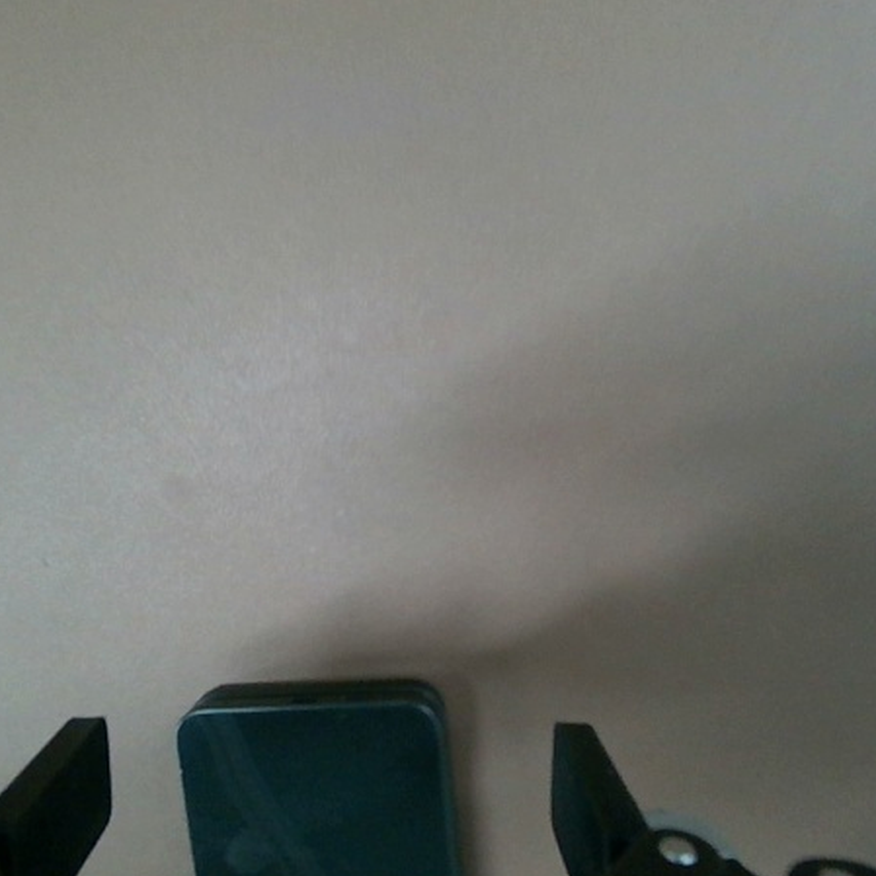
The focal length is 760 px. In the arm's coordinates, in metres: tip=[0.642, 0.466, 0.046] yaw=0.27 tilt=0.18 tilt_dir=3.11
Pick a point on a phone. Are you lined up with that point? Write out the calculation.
Phone: pixel (318, 800)
Where the gripper would land: (372, 678)
Offset right in the picture ≈ -0.014 m
Offset up in the picture ≈ -0.032 m
Picture right, in the arm's axes = (cos(yaw), sin(yaw)) = (cos(0.27), sin(0.27)) = (0.964, 0.267)
Picture up, in the arm's axes = (-sin(yaw), cos(yaw)) = (-0.267, 0.964)
Move = offset right × picture right + offset up × picture up = -0.014 × (0.964, 0.267) + (-0.032) × (-0.267, 0.964) = (-0.005, -0.035) m
Target = tip + move = (0.642, 0.466) + (-0.005, -0.035) = (0.637, 0.431) m
Distance to move = √((-0.005)² + (-0.035)²) = 0.035 m
Lined up (within 0.02 m)? 0.035 ≥ 0.02, so no
